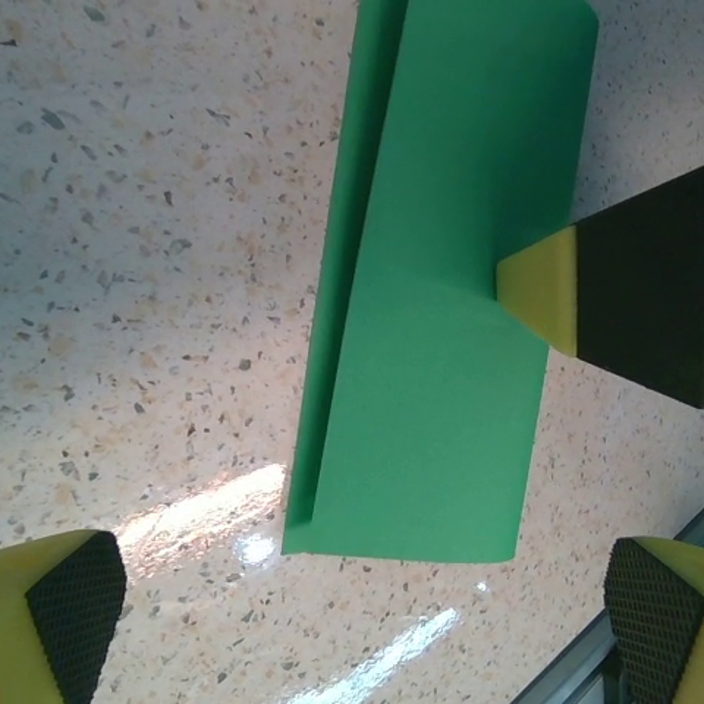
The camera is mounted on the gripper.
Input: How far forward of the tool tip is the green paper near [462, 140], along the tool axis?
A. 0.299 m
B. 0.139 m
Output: B
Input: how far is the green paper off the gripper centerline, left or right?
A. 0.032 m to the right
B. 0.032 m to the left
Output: A
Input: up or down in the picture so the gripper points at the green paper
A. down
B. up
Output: B
